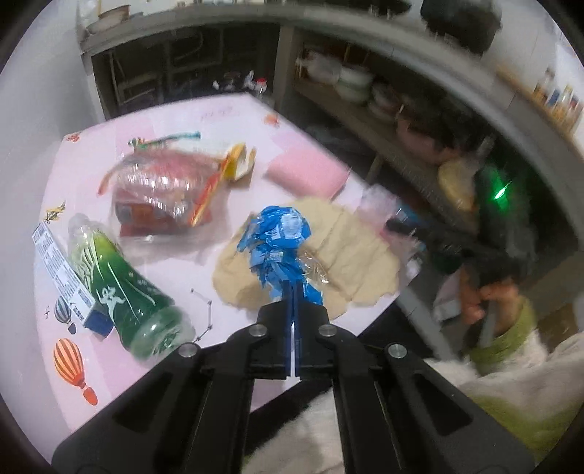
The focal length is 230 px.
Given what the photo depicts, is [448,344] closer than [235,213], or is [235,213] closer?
[235,213]

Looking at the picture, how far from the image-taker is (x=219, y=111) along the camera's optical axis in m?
0.451

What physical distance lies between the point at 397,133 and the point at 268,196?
2.128 feet

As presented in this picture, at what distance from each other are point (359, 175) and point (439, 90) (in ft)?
2.033

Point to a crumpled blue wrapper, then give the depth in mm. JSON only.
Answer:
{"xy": [277, 244], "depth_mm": 129}

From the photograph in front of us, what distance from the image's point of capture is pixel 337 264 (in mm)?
246

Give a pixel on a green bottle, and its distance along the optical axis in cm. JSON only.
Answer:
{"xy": [127, 284], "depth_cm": 15.3}

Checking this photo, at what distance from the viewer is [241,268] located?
25.1 centimetres

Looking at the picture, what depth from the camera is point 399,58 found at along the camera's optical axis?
453mm

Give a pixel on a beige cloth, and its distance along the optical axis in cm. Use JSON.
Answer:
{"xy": [358, 251], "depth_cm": 26.0}

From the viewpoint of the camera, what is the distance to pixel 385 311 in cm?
25.2

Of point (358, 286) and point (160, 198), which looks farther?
point (358, 286)

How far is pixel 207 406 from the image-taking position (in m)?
0.043

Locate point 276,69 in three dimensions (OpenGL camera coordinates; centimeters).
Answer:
(-8.8, 87.5, -97.2)

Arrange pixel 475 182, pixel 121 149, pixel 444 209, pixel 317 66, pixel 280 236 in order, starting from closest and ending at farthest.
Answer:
pixel 280 236 → pixel 475 182 → pixel 121 149 → pixel 444 209 → pixel 317 66

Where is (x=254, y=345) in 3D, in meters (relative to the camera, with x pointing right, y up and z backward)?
(-0.014, -0.041, -0.073)

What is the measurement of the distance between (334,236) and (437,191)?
553 mm

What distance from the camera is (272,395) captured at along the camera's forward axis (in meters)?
0.176

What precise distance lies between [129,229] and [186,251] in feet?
0.313

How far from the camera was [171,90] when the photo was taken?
1.096 metres
